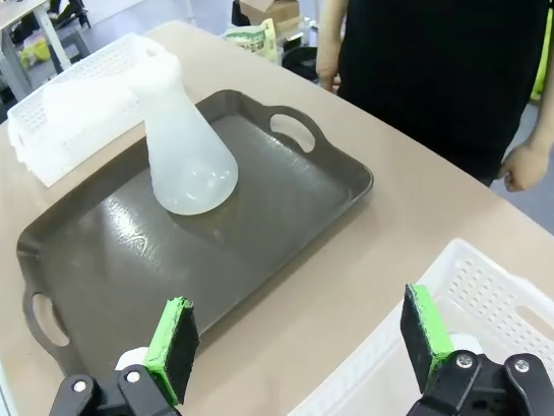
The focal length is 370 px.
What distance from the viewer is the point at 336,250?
0.382 metres

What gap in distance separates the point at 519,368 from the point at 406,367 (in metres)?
0.245

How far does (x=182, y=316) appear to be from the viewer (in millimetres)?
124

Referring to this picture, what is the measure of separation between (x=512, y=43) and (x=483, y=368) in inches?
17.89

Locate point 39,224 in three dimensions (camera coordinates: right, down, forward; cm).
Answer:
(-31.8, 2.0, 42.2)

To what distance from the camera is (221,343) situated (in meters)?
0.333

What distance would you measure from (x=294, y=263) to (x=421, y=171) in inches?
7.84

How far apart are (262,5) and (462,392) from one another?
90.98 inches

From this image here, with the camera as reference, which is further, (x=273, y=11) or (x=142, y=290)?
(x=273, y=11)

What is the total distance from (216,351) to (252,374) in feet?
0.139

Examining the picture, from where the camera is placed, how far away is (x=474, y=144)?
50.2cm

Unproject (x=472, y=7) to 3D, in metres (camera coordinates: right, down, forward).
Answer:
(0.237, -0.249, 0.361)

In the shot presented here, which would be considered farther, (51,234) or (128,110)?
(128,110)

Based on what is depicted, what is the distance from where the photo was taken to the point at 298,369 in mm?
310

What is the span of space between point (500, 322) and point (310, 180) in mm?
265

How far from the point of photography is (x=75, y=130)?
47.4cm

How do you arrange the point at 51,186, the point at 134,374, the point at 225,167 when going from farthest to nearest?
the point at 51,186 > the point at 225,167 > the point at 134,374

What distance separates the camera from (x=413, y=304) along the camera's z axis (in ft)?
0.389

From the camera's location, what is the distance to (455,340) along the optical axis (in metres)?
0.098

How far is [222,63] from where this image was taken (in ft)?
2.103

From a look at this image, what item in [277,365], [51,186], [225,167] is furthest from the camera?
[51,186]

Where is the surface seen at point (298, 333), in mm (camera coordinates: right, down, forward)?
(19, 117, 332)
